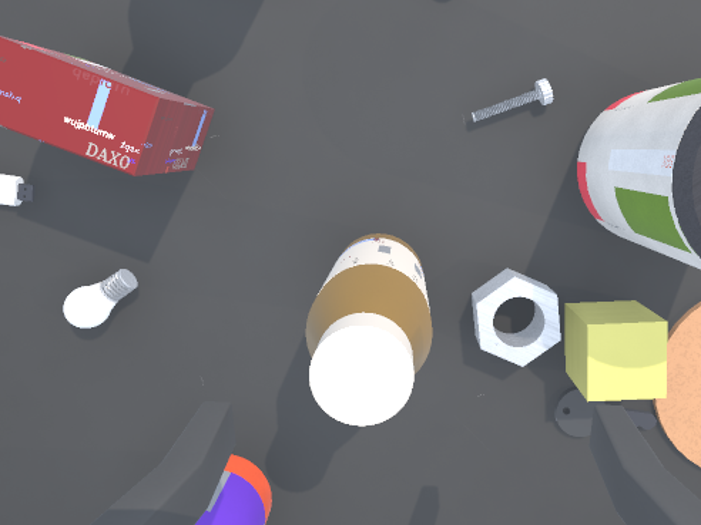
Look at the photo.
Question: Which is closer to where the photo was taken from, the box at [87, 108] or the point at [512, 32]?
Answer: The box at [87, 108]

Question: Which is closer: the bolt at [539, 94], the bottle at [369, 332]?
Answer: The bottle

Question: What's the z-distance of the point at [616, 376] from the camera?
Answer: 10.1 in

Question: From the camera, how far is the nut at [527, 337]?
Answer: 11.1 in

Question: At what distance from the camera does the cube at [616, 350] appear?
Answer: 10.0 in

Question: How far back from the lens is the key at [582, 414]?
Answer: 11.6 in

Question: How far off is the point at [398, 150] from whoever took this picture?
Answer: 11.1 in

